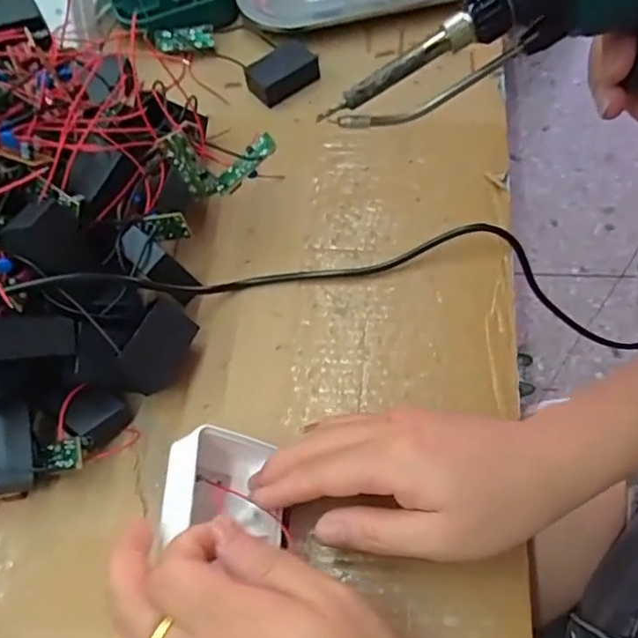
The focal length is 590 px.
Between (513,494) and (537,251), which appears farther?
(537,251)

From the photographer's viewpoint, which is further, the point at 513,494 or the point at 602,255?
the point at 602,255

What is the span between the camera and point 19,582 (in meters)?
0.30

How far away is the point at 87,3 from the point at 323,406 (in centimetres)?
37.2

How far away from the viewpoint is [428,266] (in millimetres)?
370

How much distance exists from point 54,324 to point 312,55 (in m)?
0.29

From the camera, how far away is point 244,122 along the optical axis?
452 millimetres

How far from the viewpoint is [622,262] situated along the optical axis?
1297mm

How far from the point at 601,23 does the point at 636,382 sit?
16.1 centimetres

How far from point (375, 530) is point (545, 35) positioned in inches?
8.38

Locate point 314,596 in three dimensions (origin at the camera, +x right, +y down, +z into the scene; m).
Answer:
(-0.001, 0.105, 0.209)

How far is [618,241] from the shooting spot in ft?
4.34

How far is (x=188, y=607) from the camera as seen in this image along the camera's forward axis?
0.672ft

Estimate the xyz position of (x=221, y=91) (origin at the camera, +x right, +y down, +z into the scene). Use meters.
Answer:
(-0.070, -0.167, 0.476)

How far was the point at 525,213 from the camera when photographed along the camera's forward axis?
141.1 cm

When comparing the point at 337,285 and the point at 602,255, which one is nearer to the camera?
the point at 337,285

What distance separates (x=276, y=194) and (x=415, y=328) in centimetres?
14.0

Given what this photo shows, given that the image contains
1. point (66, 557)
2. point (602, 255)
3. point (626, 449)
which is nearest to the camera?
point (626, 449)

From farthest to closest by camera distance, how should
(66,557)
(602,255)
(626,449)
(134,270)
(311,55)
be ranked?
(602,255) → (311,55) → (134,270) → (66,557) → (626,449)

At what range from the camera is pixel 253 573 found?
0.723ft

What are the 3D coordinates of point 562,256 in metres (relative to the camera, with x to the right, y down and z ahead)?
(0.567, -0.137, 1.339)

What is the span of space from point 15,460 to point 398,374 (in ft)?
0.68

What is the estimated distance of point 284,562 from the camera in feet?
0.74
